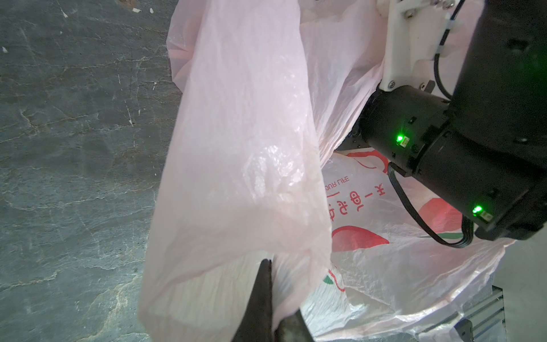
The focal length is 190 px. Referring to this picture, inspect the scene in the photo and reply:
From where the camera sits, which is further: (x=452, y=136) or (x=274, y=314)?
(x=452, y=136)

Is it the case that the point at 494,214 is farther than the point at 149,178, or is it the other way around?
the point at 149,178

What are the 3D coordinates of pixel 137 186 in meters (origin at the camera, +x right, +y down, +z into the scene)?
(-0.137, 0.023, 0.192)

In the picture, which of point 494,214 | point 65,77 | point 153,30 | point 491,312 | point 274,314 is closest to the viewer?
point 274,314

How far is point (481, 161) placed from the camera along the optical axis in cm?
10.3

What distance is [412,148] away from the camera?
12.5 centimetres

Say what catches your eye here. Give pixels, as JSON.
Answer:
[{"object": "pale-pink plastic bag", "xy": [236, 148]}]

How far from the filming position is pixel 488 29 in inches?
2.92

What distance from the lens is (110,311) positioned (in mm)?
177

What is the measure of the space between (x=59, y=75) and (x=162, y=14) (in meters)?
0.115

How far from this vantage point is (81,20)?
0.600 ft

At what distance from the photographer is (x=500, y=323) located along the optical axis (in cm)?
51.3

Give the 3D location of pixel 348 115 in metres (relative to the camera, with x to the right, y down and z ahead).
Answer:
(0.048, -0.028, 0.122)

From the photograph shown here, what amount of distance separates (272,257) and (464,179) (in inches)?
4.51

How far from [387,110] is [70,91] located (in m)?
0.270

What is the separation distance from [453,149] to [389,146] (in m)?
0.033

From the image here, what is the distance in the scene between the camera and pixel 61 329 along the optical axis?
163 mm

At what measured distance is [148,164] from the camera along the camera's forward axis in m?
0.198
